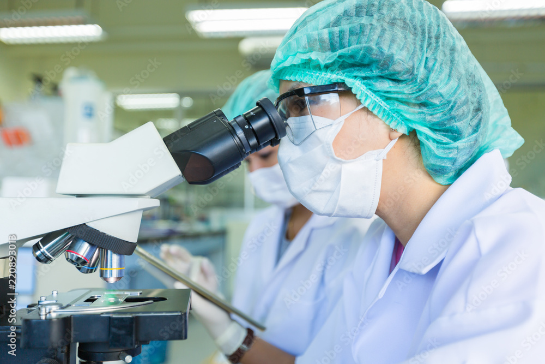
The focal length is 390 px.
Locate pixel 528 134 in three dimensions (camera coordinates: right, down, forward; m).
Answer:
(3.20, -0.59, 4.88)

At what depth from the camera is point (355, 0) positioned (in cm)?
79

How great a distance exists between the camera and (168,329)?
0.62 metres

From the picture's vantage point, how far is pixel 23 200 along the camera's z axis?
0.66 metres

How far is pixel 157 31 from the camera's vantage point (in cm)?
490

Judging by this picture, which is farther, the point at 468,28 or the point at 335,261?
the point at 468,28

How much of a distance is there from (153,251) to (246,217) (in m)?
2.87

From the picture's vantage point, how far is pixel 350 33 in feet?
2.57

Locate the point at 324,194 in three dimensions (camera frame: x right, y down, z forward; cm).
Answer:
(12, 3, 89)

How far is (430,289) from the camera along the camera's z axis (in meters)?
0.83

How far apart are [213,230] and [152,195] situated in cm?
331

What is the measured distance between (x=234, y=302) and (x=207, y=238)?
207 cm

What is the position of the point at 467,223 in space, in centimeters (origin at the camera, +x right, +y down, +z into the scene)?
(35, 7, 70)

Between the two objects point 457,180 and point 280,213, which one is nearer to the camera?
point 457,180

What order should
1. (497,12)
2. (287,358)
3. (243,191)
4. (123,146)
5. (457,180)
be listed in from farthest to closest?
(243,191)
(497,12)
(287,358)
(457,180)
(123,146)

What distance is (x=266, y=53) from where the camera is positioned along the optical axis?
4.18m

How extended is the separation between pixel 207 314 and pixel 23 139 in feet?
4.46

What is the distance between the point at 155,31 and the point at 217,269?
3.03 metres

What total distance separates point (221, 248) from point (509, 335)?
3912 mm

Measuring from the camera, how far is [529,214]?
2.07 ft

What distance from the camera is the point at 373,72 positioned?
0.79m

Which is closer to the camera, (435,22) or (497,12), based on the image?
(435,22)

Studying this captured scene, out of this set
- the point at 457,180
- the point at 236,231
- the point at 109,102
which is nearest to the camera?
the point at 457,180
